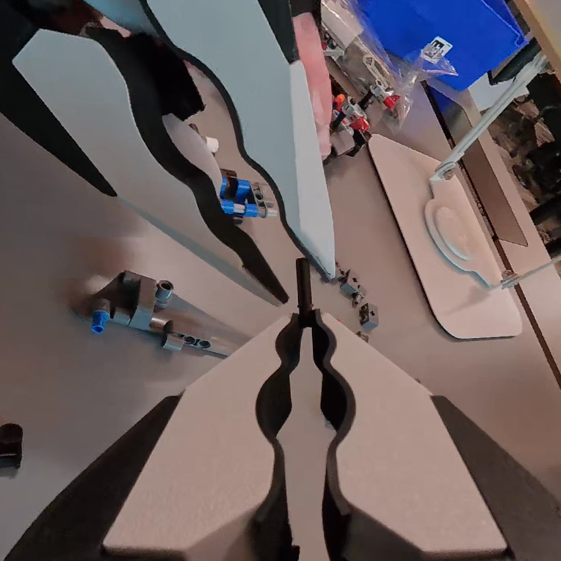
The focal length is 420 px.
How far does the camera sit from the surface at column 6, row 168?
8.3 inches.
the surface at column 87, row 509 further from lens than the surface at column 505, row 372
Nope.
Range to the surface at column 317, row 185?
5.4 inches.
